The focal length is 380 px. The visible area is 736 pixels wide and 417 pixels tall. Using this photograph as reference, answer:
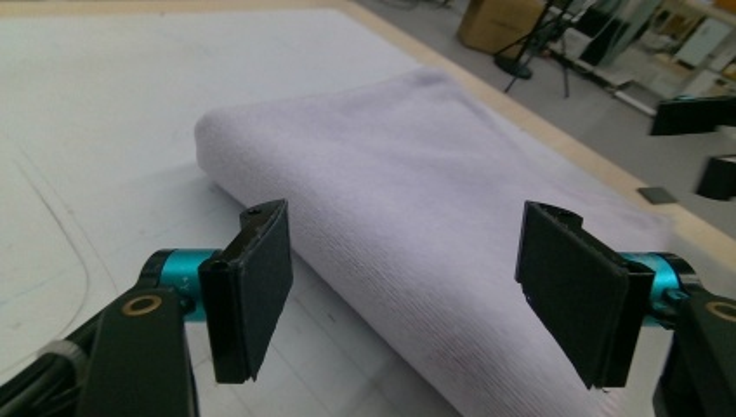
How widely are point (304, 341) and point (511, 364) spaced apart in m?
0.076

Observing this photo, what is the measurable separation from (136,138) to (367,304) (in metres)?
0.152

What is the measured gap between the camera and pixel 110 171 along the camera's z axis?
177 millimetres

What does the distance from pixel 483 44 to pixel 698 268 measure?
8.473ft

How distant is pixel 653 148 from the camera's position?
7.224 ft

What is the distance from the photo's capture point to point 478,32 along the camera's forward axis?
2476 millimetres

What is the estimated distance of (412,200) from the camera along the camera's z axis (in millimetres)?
169

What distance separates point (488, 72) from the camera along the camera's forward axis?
7.609ft

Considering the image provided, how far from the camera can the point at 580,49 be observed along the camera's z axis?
273.9 cm

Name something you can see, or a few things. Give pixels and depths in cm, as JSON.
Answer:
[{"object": "towel", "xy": [417, 198], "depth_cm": 17.3}]

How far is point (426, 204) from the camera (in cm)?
17.2

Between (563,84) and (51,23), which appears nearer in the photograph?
(51,23)

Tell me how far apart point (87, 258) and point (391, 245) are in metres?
0.118

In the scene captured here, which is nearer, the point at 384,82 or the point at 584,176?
the point at 384,82

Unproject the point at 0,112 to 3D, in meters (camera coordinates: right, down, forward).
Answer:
(-0.179, -0.047, 0.183)

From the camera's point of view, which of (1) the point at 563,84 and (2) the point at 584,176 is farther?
(1) the point at 563,84

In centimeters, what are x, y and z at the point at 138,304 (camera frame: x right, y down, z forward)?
(-4.0, 1.7, 6.4)

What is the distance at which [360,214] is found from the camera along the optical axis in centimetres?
14.5
